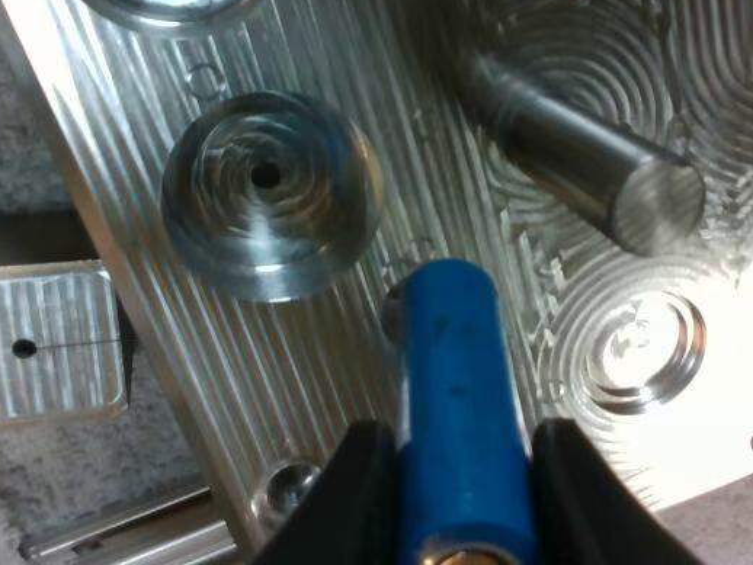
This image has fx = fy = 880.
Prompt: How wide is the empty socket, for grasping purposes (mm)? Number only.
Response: 40

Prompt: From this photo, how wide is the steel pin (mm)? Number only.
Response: 16

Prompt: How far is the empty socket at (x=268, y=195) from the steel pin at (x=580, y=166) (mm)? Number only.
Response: 60

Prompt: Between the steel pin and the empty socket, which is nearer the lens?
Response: steel pin

